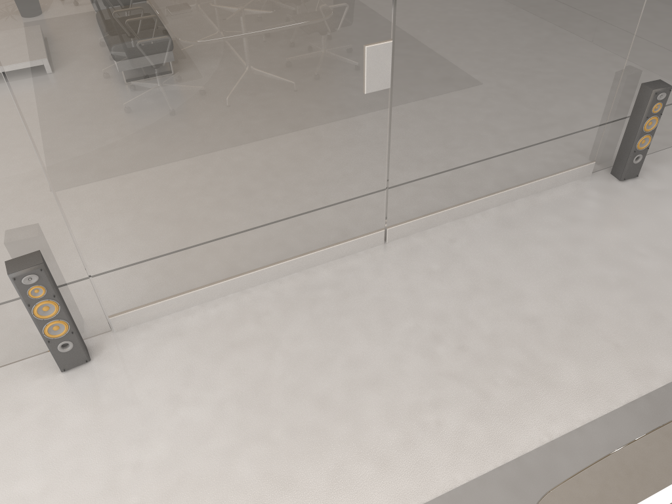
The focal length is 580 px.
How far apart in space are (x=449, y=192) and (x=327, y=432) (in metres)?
1.75

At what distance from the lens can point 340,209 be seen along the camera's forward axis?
134 inches

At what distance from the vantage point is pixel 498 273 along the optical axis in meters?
3.51

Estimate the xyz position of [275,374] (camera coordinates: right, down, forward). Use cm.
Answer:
(-31, 63, 300)

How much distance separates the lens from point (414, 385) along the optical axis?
293cm

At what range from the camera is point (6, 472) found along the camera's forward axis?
263 cm

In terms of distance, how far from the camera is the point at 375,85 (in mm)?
2979

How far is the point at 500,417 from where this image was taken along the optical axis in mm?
2783

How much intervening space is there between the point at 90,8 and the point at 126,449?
191cm

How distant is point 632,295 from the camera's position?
3.35m

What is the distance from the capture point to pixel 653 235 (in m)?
3.74

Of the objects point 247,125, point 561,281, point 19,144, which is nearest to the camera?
point 19,144

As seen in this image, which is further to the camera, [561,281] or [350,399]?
[561,281]

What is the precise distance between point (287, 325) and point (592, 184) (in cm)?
247

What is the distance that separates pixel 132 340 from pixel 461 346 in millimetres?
1784

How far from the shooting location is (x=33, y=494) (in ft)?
8.37

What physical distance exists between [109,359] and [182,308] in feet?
1.56

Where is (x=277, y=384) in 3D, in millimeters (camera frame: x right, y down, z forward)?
(-295, 671, 2953)

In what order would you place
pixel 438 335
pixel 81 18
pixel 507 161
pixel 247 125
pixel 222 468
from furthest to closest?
pixel 507 161 → pixel 438 335 → pixel 247 125 → pixel 222 468 → pixel 81 18

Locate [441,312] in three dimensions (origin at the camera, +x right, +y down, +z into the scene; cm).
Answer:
(60, 34, 329)

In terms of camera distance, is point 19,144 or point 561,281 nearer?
point 19,144

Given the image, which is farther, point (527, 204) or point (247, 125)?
point (527, 204)

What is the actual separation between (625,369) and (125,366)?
2.59 metres
